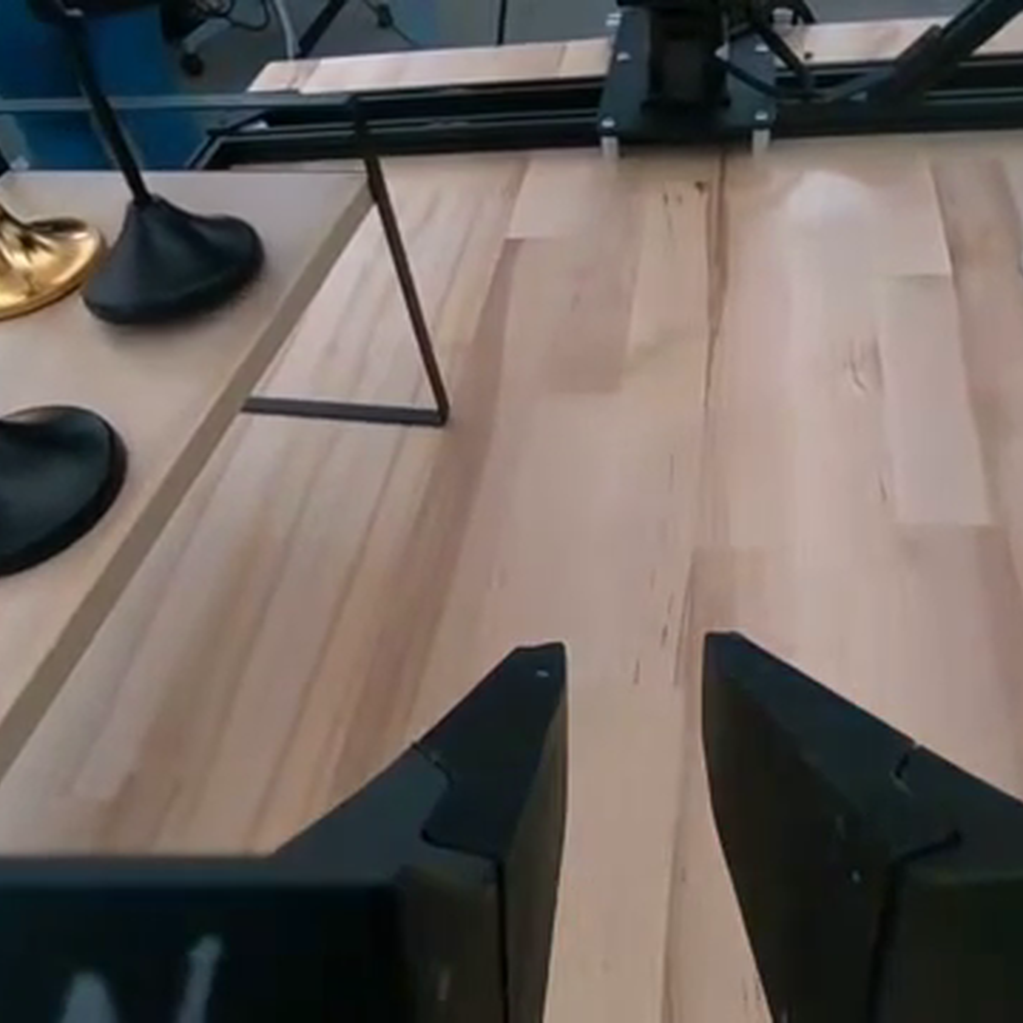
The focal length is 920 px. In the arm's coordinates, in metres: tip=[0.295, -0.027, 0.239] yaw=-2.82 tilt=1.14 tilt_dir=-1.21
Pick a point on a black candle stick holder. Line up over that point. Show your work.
Black candle stick holder: pixel (15, 493)
Spot straight below the gripper: below the picture
Gap right in the picture ≈ -0.180 m
Gap up in the picture ≈ 0.135 m
Picture right, in the arm's axes = (cos(yaw), sin(yaw)) = (cos(-2.82), sin(-2.82)) = (-0.949, -0.316)
Picture up, in the arm's axes = (-sin(yaw), cos(yaw)) = (0.316, -0.949)
Move = gap right · picture right + gap up · picture up = -0.180 · (-0.949, -0.316) + 0.135 · (0.316, -0.949) = (0.213, -0.071) m
New position = tip + move = (0.295, -0.027) + (0.213, -0.071) = (0.508, -0.098) m
Distance to move = √(0.213² + (-0.071)²) = 0.225 m
Lined up to begin with (within 0.02 m)? 0.225 ≥ 0.02, so no
